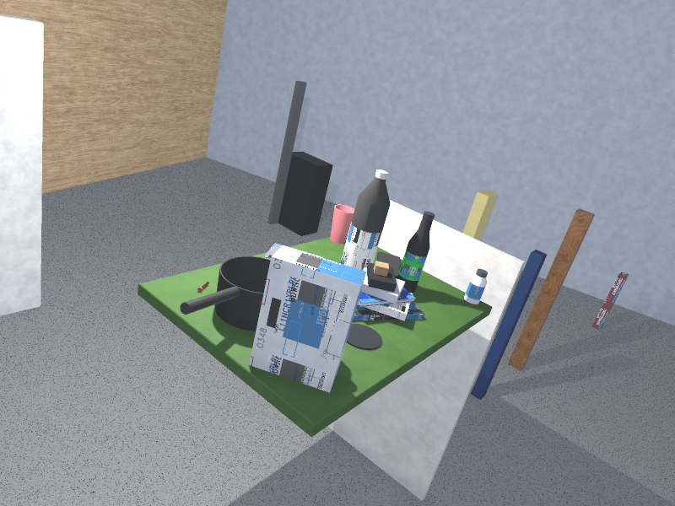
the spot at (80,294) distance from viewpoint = 2.57 meters
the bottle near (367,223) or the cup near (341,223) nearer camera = the bottle
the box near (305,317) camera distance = 0.94 meters
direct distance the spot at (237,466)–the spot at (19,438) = 0.73 meters
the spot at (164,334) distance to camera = 2.44 meters
